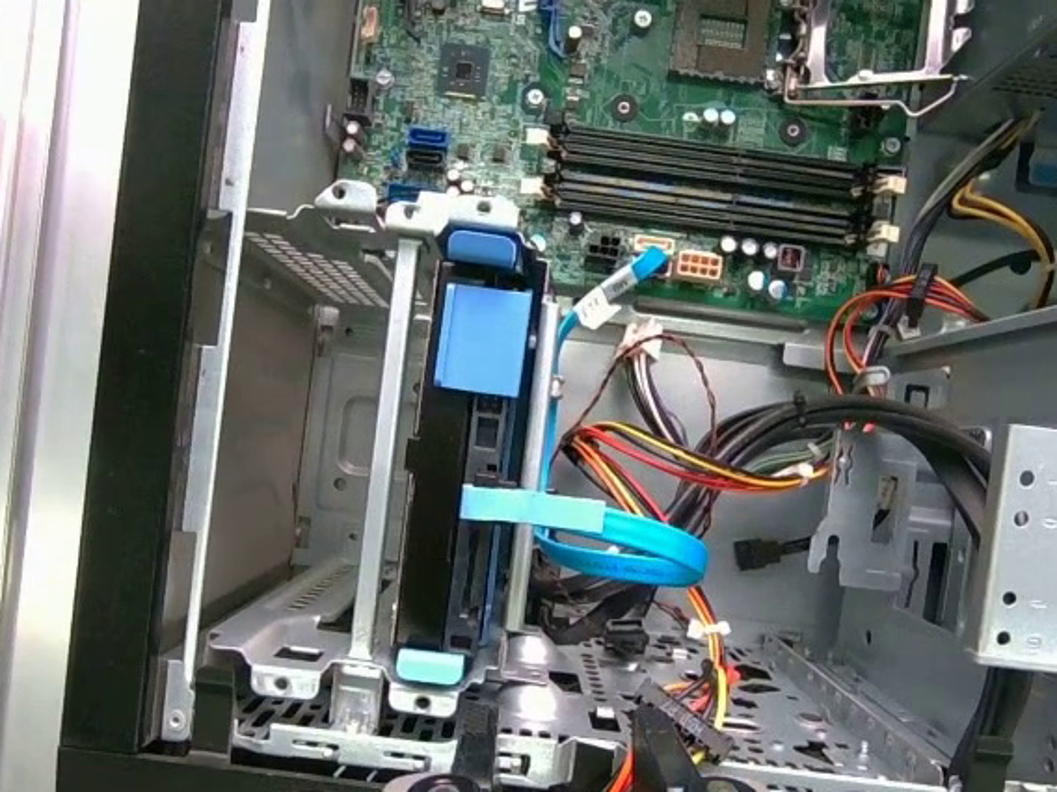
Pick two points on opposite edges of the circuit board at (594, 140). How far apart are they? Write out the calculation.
Physical span ≈ 22.4 cm
Edge pixels: (350, 117), (869, 167)
Span in the image = √((869 − 350)² + (167 − 117)²) = 521 px
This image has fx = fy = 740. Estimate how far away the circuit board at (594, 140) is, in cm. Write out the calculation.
Depth = focal length × physical span ÷ span in the image = 740 × 22.4 ÷ 521 = 31.8 cm
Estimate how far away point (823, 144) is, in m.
0.320
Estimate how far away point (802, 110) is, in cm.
31.9
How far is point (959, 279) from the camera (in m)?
0.330
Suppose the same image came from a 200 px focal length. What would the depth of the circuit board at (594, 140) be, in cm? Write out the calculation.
Depth = focal length × physical span ÷ span in the image = 200 × 22.4 ÷ 521 = 8.6 cm
